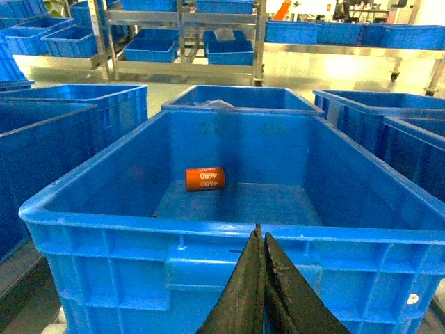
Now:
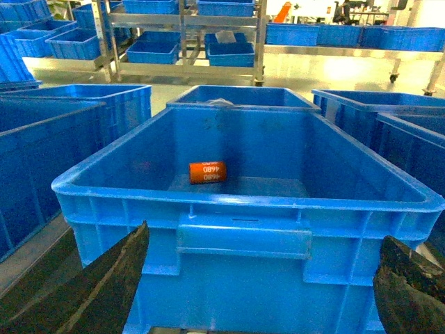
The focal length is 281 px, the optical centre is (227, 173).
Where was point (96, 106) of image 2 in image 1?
[87, 108]
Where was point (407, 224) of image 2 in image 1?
[432, 255]
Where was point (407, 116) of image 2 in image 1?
[414, 120]
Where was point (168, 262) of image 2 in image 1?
[156, 296]
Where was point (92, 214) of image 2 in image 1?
[67, 244]
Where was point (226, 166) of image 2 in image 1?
[224, 172]
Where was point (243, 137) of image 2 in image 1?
[242, 141]
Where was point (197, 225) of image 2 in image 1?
[188, 258]
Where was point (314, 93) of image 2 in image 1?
[316, 94]
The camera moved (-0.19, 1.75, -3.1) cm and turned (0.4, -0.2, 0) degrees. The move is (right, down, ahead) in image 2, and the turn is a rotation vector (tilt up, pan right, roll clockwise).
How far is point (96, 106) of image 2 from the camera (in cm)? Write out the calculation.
Match in image 1: (87, 108)
Lens distortion: small
With the camera's turn undone = (87, 108) rotated by (-0.4, 0.2, 0) degrees = (88, 110)
Disparity in x = 88 - 96 = -8 px, too small to triangulate
Depth by eye ≈ 60.2 cm
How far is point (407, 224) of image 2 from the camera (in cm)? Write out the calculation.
Match in image 1: (432, 255)
Lens distortion: small
With the camera's turn undone = (432, 255) rotated by (-0.4, 0.2, 0) degrees = (434, 257)
Disparity in y = 257 - 224 = 33 px
Pixels from centre = 257 - 173 = 84 px
Depth = (focal length × move down - pixels from centre × move ahead) / disparity = (281 × 1.75 - 84 × (-3.1)) / 33 = (491.75 - (-260.4)) / 33 = 752.15 / 33 = 22.8 cm
